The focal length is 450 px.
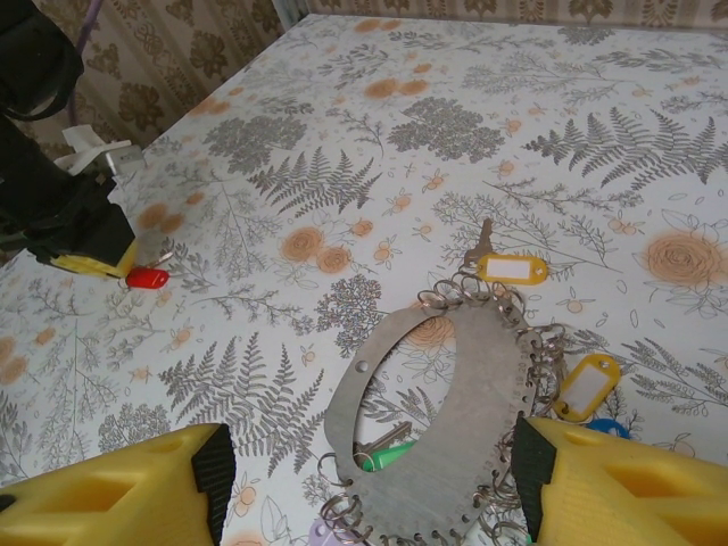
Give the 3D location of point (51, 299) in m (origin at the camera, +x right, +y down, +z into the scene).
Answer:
(-0.335, 0.029, 0.467)

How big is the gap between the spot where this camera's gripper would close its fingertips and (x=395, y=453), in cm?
19.2

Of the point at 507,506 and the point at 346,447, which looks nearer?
the point at 507,506

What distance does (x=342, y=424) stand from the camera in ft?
0.938

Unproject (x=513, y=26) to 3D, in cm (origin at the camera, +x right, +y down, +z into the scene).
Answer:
(17.4, -29.3, 52.5)

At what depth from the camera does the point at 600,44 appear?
17.91 inches

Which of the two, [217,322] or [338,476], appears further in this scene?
[217,322]

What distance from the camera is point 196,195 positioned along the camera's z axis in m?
0.504

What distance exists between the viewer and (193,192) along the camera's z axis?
0.509 m

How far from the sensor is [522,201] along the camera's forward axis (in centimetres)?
36.0

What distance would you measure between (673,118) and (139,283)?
19.90 inches

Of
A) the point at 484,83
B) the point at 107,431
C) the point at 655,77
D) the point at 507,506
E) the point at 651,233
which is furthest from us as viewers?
the point at 484,83

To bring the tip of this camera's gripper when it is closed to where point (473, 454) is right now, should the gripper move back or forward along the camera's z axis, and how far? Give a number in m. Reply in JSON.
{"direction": "forward", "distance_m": 0.164}

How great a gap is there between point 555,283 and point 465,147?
0.173 m

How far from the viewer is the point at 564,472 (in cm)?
7.0

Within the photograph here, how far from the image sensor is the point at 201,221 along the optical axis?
471 millimetres

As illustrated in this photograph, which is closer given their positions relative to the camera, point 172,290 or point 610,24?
point 172,290

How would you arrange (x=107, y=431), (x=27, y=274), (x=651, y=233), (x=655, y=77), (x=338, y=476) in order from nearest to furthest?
(x=338, y=476) → (x=651, y=233) → (x=107, y=431) → (x=655, y=77) → (x=27, y=274)

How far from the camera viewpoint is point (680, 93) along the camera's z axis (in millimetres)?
381

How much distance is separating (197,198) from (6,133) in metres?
0.196

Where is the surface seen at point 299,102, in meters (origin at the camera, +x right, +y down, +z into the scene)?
(-0.086, -0.215, 0.563)

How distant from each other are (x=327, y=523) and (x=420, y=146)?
1.106ft

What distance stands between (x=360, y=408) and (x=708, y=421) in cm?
19.7

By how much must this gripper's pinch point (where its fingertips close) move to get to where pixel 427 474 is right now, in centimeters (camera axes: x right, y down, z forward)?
(3.4, 8.2, 16.4)

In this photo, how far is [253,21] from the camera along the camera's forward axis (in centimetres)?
75.1

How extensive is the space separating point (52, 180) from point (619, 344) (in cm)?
42.7

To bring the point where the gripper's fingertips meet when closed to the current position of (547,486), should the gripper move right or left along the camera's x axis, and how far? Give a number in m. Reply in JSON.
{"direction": "right", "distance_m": 0.030}
